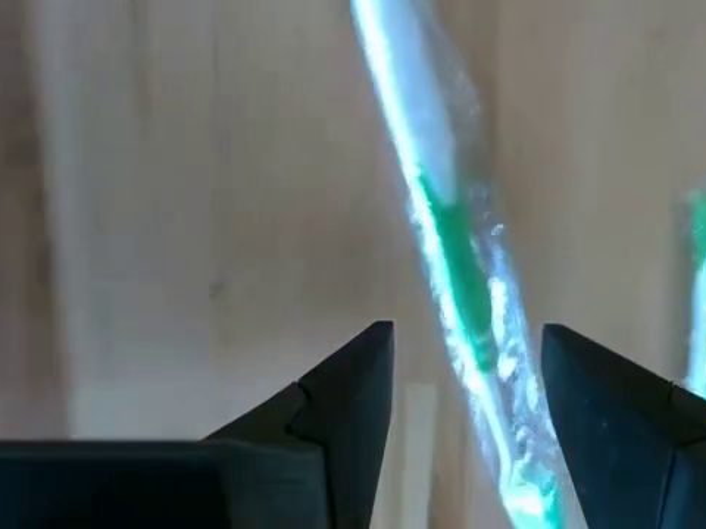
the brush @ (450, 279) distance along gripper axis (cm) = 2.1
